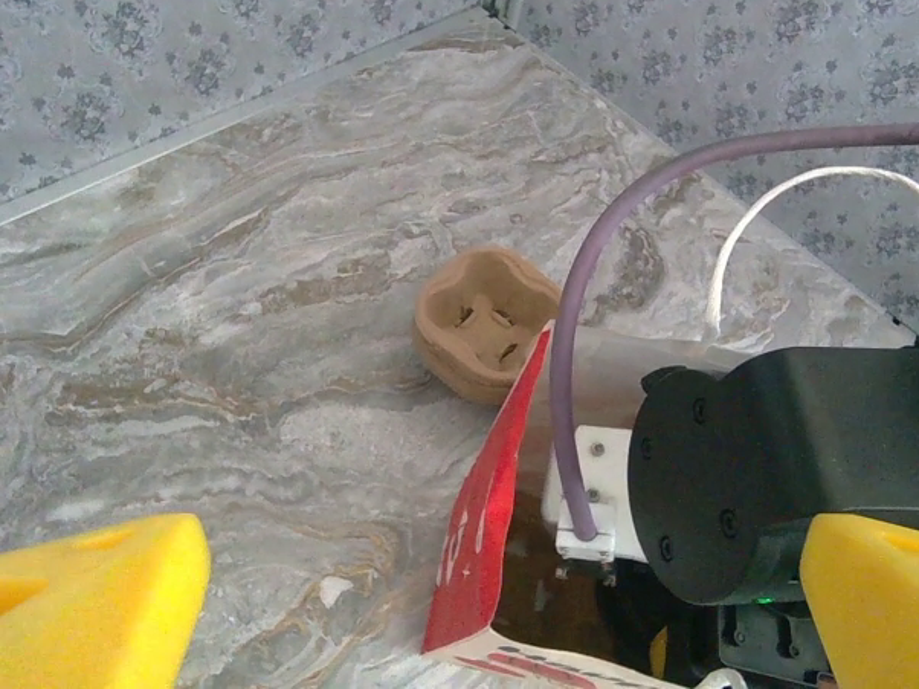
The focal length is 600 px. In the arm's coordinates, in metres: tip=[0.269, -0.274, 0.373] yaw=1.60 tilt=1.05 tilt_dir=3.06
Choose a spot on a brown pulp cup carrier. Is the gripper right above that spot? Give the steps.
Brown pulp cup carrier: pixel (483, 310)
Where the gripper would land: (400, 682)
Error right in the picture ≈ 0.040 m
Error up in the picture ≈ 0.262 m
Picture right, in the arm's axes = (cos(yaw), sin(yaw)) = (cos(1.60), sin(1.60)) = (-0.029, 1.000)
Picture up, in the arm's axes = (-sin(yaw), cos(yaw)) = (-1.000, -0.029)
Move = error right × picture right + error up × picture up = 0.040 × (-0.029, 1.000) + 0.262 × (-1.000, -0.029) = (-0.263, 0.032) m
Target = tip + move = (0.269, -0.274) + (-0.263, 0.032) = (0.006, -0.242) m
Distance to move = √((-0.263)² + 0.032²) = 0.265 m
Lined up (within 0.02 m)? 0.265 ≥ 0.02, so no
